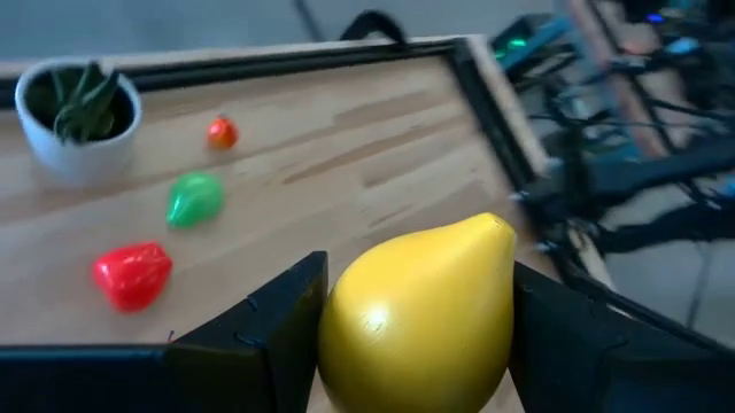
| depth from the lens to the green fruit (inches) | 14.0 |
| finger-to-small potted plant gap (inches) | 11.3 |
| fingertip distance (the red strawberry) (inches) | 11.1 |
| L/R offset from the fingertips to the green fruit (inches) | left 7.1 |
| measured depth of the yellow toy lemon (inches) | 3.0 |
